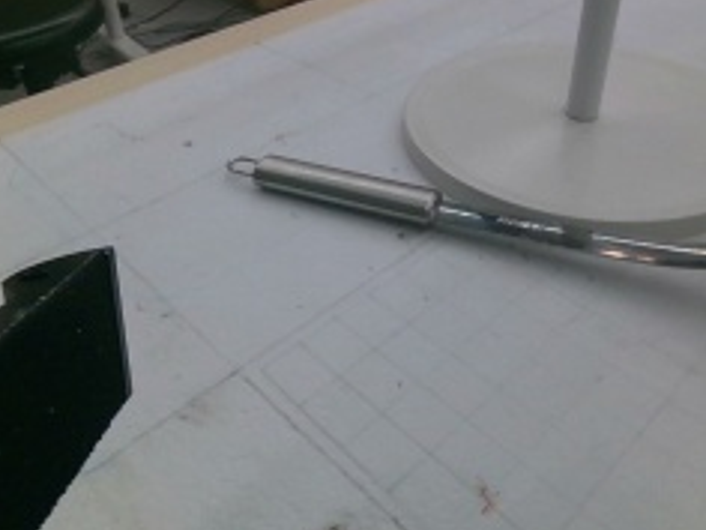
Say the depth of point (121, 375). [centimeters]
9.4
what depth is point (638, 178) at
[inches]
12.9
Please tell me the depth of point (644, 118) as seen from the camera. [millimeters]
372
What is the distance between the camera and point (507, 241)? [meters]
0.312
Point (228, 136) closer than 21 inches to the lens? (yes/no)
Yes
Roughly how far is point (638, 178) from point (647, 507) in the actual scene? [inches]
7.0
